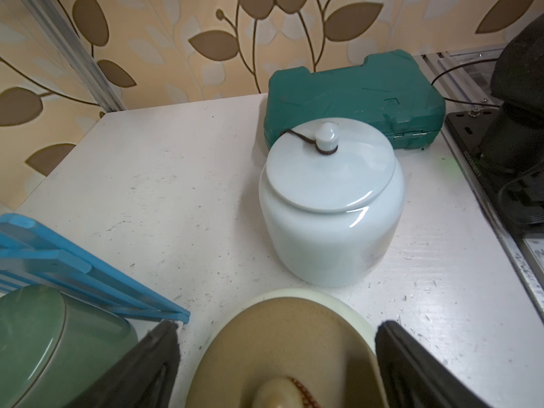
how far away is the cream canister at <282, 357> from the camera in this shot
11 cm

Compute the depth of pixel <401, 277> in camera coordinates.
22 cm

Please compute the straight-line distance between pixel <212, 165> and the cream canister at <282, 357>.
31 cm

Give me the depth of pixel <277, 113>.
34 cm

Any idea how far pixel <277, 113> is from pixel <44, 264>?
29 cm

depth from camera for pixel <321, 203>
15 cm

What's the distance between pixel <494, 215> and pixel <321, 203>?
22 cm

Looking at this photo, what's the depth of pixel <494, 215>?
24 cm

